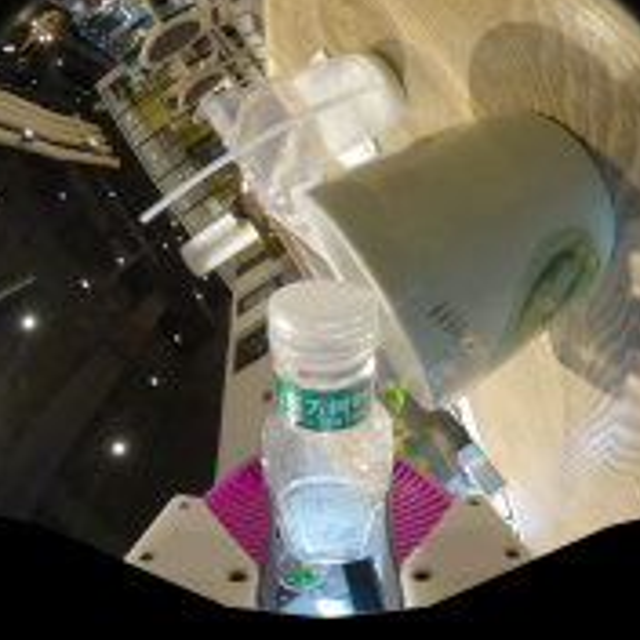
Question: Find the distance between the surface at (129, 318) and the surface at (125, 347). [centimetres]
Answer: About 43.4 cm

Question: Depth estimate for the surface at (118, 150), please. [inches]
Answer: About 174.2 in

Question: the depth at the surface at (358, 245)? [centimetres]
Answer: About 8.0 cm

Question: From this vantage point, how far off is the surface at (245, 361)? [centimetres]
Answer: About 404.1 cm

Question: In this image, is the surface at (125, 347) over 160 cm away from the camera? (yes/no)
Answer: Yes

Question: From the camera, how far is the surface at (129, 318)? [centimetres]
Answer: About 356.5 cm

